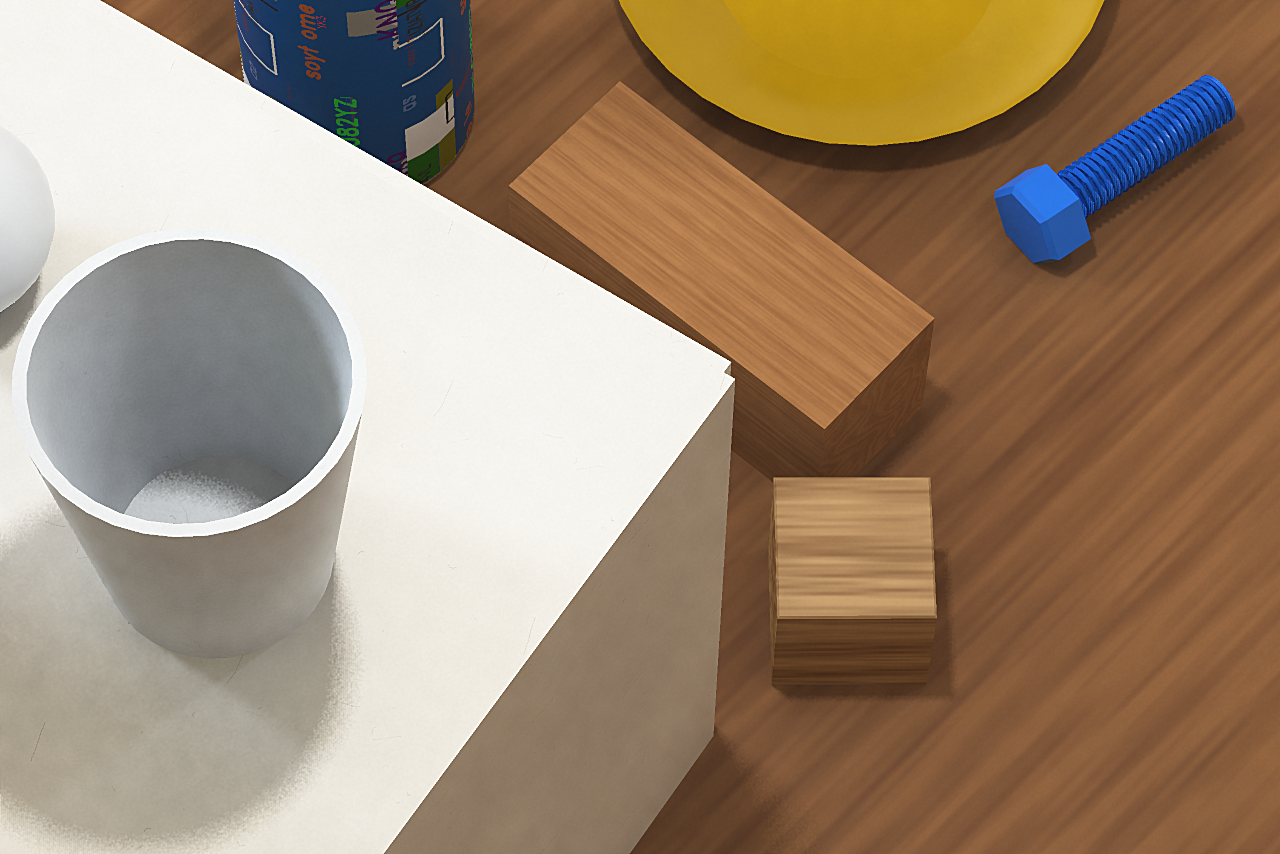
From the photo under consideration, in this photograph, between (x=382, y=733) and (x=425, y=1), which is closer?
(x=382, y=733)

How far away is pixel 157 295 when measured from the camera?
93.2 cm

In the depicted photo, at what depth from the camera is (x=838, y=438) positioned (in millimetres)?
1175

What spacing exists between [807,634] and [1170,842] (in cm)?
11.3

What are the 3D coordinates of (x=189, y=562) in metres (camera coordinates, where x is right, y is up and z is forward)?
(-0.094, -0.028, 0.901)

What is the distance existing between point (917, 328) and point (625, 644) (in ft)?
0.59

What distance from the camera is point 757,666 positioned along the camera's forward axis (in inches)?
46.54

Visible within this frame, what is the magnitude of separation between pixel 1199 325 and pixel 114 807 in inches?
16.34

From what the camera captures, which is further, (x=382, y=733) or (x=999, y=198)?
(x=999, y=198)

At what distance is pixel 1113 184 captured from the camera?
1237mm

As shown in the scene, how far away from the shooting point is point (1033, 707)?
3.862ft

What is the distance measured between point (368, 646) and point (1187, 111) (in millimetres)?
384

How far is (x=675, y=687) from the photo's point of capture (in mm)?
1103

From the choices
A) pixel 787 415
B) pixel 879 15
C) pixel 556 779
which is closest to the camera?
pixel 556 779

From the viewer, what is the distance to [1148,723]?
1.18 meters

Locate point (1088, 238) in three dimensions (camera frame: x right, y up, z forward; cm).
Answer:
(12.8, 5.4, 123.3)

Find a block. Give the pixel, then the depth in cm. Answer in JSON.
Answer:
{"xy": [732, 285], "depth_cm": 118.1}

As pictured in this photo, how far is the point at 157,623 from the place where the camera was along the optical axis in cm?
94.5
